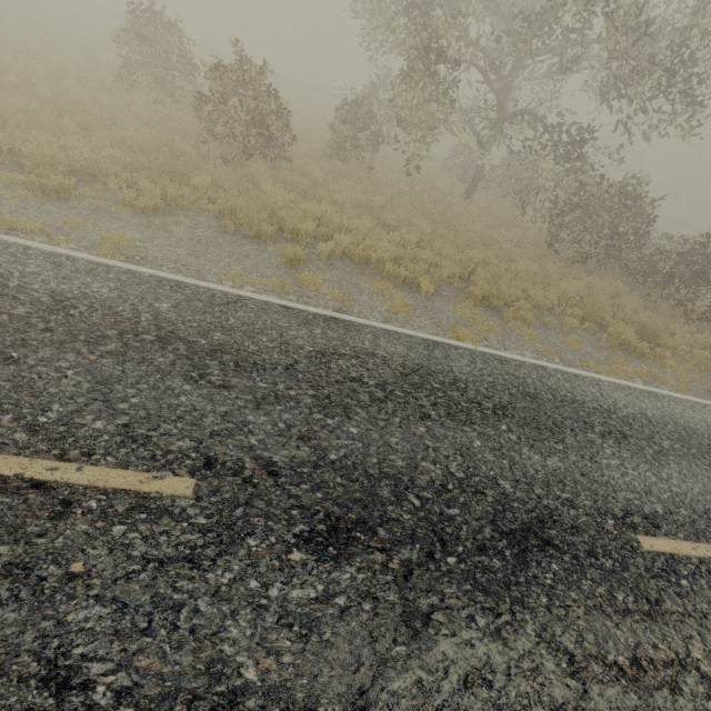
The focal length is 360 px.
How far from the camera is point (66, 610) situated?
2426 mm

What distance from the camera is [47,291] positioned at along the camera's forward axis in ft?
15.3

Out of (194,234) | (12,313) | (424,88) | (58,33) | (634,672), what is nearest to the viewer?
(634,672)

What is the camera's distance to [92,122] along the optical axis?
32.5 ft

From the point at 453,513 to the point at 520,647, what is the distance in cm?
118

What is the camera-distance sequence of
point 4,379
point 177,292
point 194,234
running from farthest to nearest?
point 194,234 > point 177,292 > point 4,379

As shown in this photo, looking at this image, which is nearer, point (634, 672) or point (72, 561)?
point (72, 561)

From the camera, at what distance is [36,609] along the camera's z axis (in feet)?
7.83

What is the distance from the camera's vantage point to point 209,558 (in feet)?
9.50

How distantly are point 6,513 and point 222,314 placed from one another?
330 cm

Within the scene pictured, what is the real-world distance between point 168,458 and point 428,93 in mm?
12056

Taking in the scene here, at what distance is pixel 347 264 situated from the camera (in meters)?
8.48

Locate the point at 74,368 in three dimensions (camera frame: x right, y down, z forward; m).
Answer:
(-3.05, 0.14, 3.87)

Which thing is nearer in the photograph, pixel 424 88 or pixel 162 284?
pixel 162 284

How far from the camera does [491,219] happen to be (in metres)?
16.1

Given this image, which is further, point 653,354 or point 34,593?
point 653,354

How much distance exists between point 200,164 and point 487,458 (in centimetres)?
1003

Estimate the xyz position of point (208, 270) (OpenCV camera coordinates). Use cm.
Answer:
(-272, -157, 657)

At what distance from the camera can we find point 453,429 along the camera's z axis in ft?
16.0

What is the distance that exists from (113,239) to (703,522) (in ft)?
33.5

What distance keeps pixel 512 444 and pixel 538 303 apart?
252 inches

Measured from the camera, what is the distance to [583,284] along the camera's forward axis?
1262cm

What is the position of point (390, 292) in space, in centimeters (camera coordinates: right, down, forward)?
(79, -142, 805)
